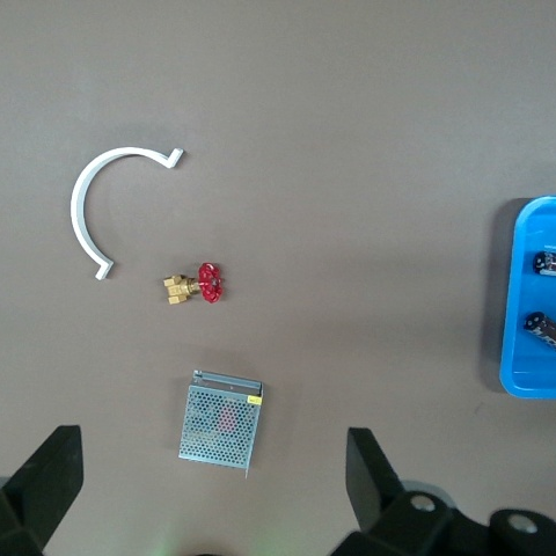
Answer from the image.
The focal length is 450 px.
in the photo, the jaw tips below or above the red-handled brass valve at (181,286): below
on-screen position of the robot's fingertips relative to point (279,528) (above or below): above
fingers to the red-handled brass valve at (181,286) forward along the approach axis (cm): 42.6
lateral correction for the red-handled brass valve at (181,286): left
